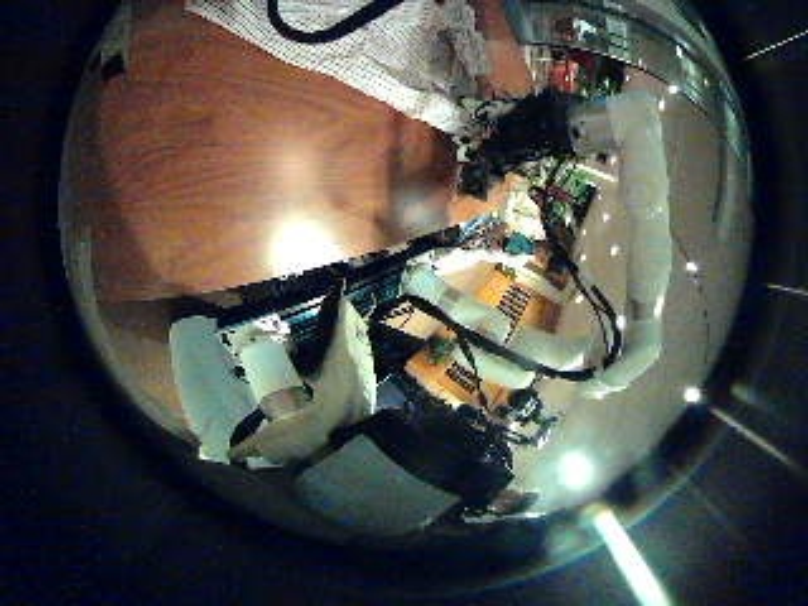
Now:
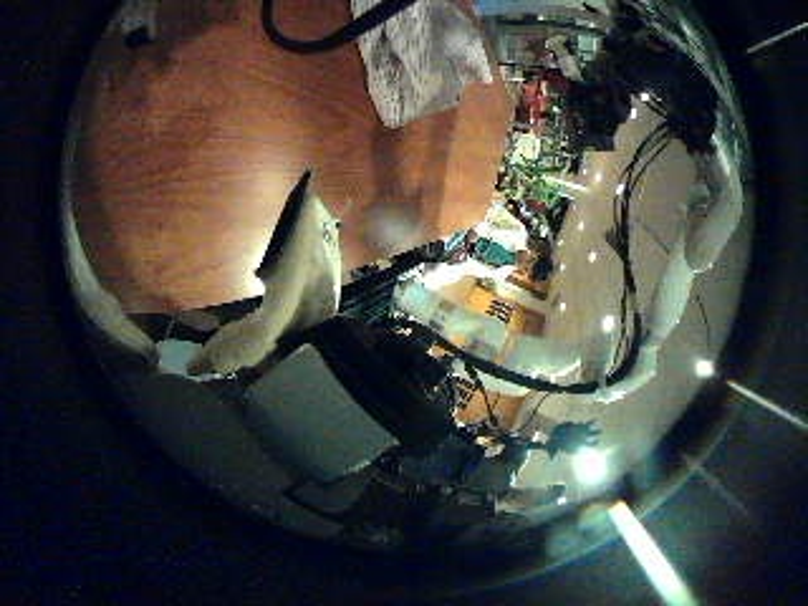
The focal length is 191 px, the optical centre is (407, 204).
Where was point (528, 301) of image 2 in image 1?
[546, 290]
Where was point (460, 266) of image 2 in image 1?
[475, 252]
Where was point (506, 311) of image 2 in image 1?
[522, 297]
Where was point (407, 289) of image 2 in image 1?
[415, 274]
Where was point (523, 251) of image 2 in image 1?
[542, 241]
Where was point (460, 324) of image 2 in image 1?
[466, 312]
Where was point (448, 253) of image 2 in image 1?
[463, 238]
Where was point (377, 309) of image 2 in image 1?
[386, 290]
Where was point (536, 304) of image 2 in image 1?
[553, 293]
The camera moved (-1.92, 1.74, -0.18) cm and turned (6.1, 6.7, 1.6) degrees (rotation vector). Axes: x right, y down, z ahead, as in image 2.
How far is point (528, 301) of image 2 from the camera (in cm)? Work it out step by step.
Same point in image 1: (546, 290)
Lens distortion: too large to triangulate
Depth by eye ≈ 514.7 cm
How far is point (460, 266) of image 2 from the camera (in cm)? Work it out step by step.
Same point in image 1: (475, 252)
Lens distortion: small
Corrected for the turn = (475, 252) rotated by (-6.1, -6.7, -1.6) degrees = (454, 271)
Disparity in x = 454 - 460 = -6 px, too small to triangulate
Depth by eye ≈ 98.4 cm
